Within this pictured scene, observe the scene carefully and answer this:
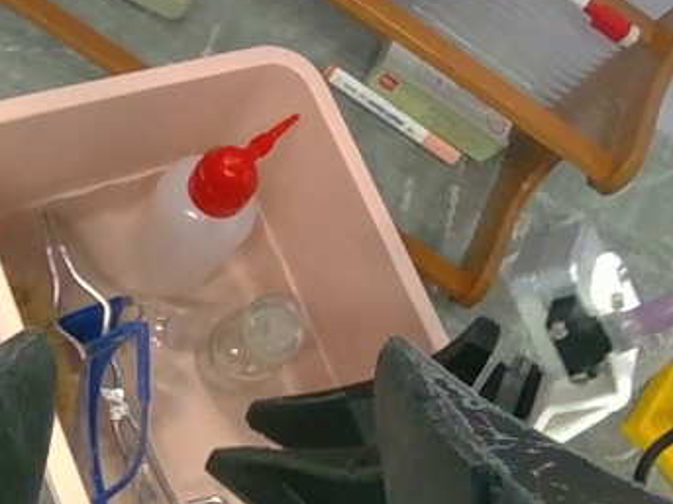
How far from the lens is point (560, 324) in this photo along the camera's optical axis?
27.7cm

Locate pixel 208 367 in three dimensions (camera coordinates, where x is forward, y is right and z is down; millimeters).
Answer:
(530, -81, 73)

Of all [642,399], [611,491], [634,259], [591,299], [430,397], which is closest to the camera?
[611,491]

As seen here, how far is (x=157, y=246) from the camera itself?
19.31 inches

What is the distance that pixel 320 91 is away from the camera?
47.7cm

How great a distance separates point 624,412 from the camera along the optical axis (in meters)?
0.685

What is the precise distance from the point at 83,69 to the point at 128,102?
16.5cm

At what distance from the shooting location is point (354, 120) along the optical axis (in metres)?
0.666

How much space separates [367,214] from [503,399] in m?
0.173

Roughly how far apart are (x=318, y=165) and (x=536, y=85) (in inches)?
6.40

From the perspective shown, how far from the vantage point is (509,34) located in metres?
0.560

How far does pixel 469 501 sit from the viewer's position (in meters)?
0.088

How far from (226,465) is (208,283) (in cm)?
22.4

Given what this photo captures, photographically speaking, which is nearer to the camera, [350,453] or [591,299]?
[591,299]

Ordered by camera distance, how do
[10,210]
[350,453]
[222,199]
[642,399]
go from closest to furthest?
[350,453], [222,199], [10,210], [642,399]

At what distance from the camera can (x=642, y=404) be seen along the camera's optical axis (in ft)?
2.252

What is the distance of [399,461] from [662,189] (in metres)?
0.728

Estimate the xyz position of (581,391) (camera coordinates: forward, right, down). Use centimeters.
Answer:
(28.3, 7.8, 4.5)

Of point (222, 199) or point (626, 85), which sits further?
point (626, 85)

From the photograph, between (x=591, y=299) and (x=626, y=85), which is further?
(x=626, y=85)

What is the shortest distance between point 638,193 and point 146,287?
46.1 cm

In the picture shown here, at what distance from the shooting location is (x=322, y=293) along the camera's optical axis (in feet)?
1.715

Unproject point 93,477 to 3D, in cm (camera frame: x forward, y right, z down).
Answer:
(47.6, -14.0, 13.0)
